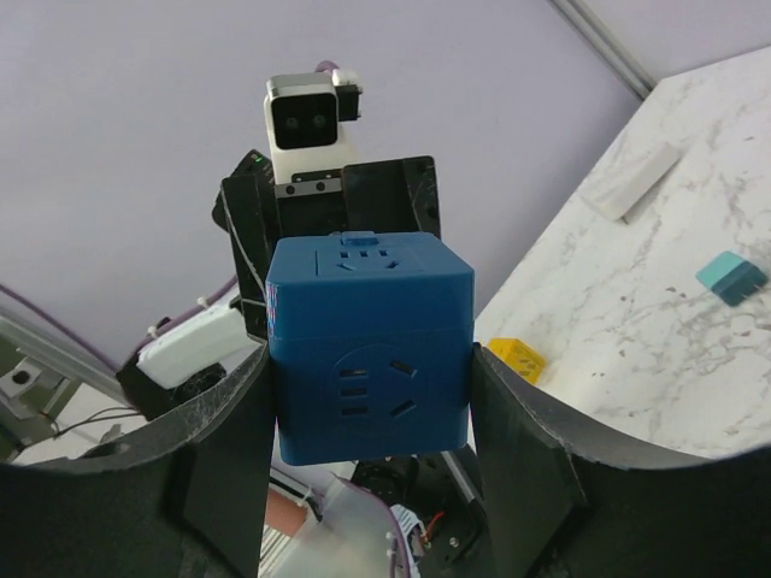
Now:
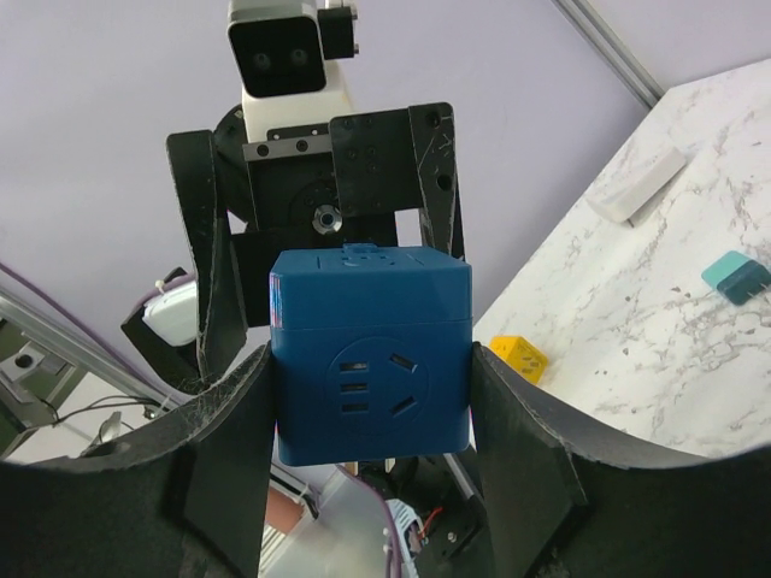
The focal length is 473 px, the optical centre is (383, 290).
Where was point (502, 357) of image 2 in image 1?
[502, 358]
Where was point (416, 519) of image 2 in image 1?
[418, 523]
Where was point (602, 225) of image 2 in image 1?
[597, 222]
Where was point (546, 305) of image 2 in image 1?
[542, 304]
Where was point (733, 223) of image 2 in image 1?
[726, 221]
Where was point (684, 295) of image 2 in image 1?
[680, 295]
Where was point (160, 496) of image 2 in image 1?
on the gripper
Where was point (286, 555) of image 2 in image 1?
[291, 558]
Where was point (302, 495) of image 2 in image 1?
[306, 498]
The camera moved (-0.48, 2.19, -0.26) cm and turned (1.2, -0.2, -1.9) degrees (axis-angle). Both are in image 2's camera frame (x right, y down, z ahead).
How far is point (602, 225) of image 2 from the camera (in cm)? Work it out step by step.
Same point in image 1: (597, 222)
Lens distortion: small
Corrected for the turn = (597, 222) rotated by (-1.2, 0.2, 1.9) degrees = (600, 239)
Disparity in y = 239 − 225 = 14 px
Pixels from centre = 239 − 290 = -51 px
Depth = (focal length × move down − pixels from centre × move ahead) / disparity = (473 × 2.19 − (-51) × (-0.26)) / 14 = (1035.87 − 13.26) / 14 = 1022.61 / 14 = 73.0 cm
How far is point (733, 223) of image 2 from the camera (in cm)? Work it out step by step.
Same point in image 1: (726, 221)
Lens distortion: small
Corrected for the turn = (726, 221) rotated by (-1.2, 0.2, 1.9) degrees = (730, 242)
Disparity in y = 242 − 223 = 19 px
Pixels from centre = 242 − 290 = -48 px
Depth = (focal length × move down − pixels from centre × move ahead) / disparity = (473 × 2.19 − (-48) × (-0.26)) / 19 = (1035.87 − 12.48) / 19 = 1023.39 / 19 = 53.9 cm
